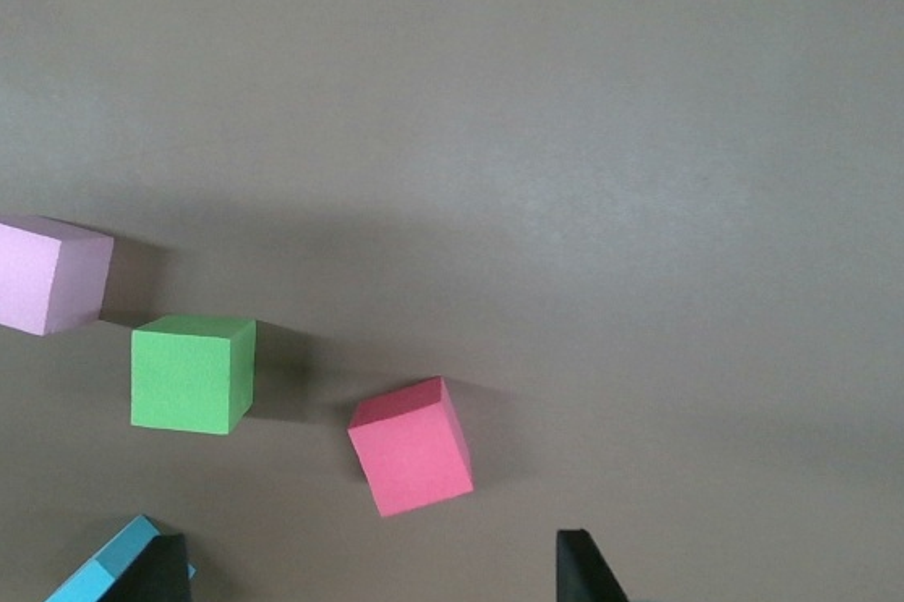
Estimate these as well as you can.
Operator: How wide is the green block near (190, 358) from the gripper's point of view?
Robot: 0.074 m
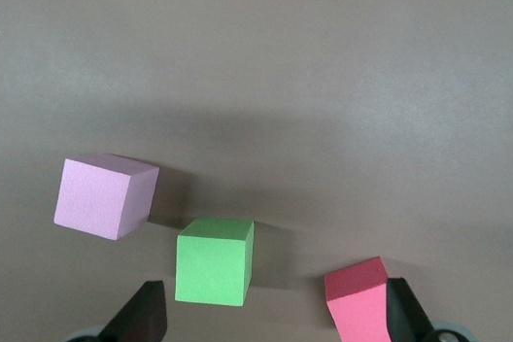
Operator: How wide is the pink block near (106, 188) from the gripper's point of view?
Robot: 0.080 m
